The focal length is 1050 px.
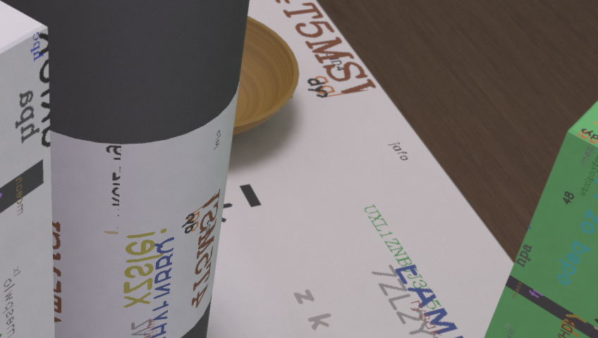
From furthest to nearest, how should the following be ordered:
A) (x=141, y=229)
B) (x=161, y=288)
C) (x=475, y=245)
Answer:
(x=475, y=245) > (x=161, y=288) > (x=141, y=229)

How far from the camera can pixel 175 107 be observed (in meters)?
0.345

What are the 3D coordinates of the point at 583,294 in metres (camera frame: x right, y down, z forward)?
(0.083, 0.037, 0.305)

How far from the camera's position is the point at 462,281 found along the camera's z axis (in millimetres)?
539

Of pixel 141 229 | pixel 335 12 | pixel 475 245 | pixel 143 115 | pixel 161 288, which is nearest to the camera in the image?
pixel 143 115

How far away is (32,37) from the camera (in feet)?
0.903

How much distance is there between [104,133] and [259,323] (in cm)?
18.3

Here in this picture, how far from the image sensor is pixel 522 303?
322 mm

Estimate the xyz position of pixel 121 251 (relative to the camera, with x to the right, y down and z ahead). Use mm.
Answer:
(-65, 30, 382)

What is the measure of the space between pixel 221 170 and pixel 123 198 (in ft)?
0.145

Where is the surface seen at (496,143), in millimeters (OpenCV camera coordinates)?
(327, -43, 1736)

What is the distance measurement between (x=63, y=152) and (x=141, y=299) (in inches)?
3.08

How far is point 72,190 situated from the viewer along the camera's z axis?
0.363 meters

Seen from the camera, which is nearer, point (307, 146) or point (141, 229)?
point (141, 229)

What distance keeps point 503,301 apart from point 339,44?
38.0 cm

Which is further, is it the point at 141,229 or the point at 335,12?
the point at 335,12

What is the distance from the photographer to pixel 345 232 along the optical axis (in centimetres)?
55.4

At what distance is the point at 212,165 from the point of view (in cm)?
38.1

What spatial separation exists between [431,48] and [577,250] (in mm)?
1647

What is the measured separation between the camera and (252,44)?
2.085 feet

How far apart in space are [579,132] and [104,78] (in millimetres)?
146

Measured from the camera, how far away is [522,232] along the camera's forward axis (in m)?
1.582

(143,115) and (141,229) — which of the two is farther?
(141,229)
